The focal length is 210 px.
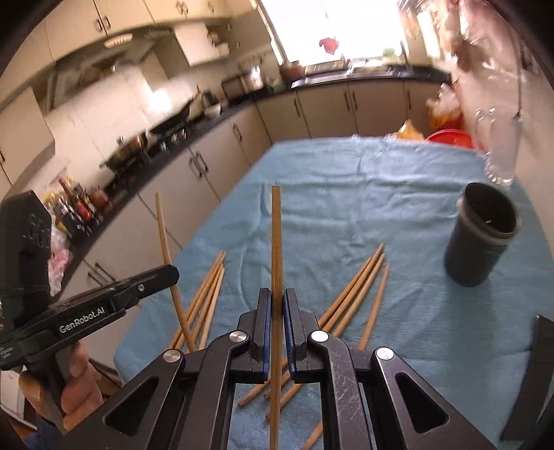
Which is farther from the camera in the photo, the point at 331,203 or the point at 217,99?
the point at 217,99

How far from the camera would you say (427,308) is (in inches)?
7.24

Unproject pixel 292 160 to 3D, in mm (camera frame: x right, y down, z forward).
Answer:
(49, -200, 511)

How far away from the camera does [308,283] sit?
26.5 centimetres

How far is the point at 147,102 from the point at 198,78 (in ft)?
2.07

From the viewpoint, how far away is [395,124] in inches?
42.26

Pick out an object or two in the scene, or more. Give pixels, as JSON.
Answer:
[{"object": "dark cup", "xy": [481, 235]}]

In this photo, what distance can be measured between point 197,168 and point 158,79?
1.02 m

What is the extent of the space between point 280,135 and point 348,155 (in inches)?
51.23

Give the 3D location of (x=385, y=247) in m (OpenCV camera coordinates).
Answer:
(0.152, 0.010, 0.259)

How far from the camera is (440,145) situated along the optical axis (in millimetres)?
369

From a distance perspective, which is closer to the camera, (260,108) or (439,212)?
(439,212)

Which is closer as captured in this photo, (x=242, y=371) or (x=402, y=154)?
(x=242, y=371)

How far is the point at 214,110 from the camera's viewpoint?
51.47 inches

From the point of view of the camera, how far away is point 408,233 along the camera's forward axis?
0.845 feet

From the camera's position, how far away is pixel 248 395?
183 millimetres

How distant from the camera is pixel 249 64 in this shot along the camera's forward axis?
5.135 feet

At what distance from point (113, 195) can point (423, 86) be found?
6.283 feet
